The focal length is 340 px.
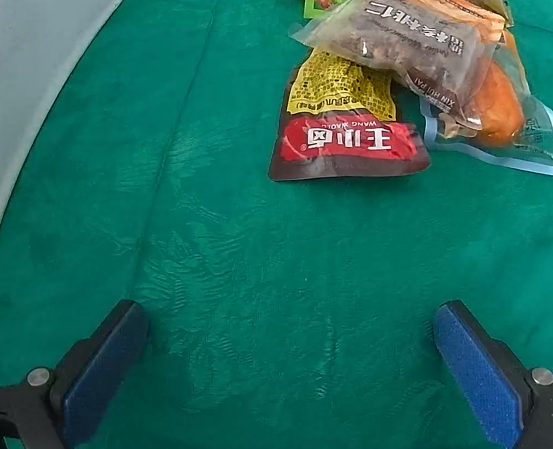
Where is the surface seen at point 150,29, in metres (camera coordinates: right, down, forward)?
(-0.094, -0.140, 0.205)

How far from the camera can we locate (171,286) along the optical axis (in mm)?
117

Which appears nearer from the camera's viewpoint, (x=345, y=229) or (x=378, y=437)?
(x=378, y=437)

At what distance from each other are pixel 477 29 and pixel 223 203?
17.7 centimetres

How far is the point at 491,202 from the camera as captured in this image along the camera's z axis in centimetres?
12.9

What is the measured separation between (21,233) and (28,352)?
57mm

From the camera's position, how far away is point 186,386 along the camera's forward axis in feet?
0.328

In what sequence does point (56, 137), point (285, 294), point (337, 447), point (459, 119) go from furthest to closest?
1. point (56, 137)
2. point (459, 119)
3. point (285, 294)
4. point (337, 447)

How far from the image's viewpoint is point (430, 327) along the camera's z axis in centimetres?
10.7

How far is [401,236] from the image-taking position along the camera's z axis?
0.406 feet

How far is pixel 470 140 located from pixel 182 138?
0.448 feet

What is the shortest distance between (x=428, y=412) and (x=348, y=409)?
0.028 metres

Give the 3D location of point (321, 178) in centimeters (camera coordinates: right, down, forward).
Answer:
(1.8, -1.9, 13.6)

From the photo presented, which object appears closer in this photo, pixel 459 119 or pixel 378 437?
pixel 378 437

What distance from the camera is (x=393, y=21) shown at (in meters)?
0.143

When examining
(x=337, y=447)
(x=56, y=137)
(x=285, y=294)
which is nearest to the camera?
(x=337, y=447)

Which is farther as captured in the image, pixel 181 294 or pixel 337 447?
pixel 181 294

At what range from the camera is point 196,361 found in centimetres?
10.4

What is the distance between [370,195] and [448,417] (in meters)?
0.091

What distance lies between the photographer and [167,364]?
10.3 cm

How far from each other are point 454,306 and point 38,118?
22.9 cm

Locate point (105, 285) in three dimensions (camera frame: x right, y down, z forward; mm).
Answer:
(-65, 24, 117)

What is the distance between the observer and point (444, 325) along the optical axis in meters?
0.097
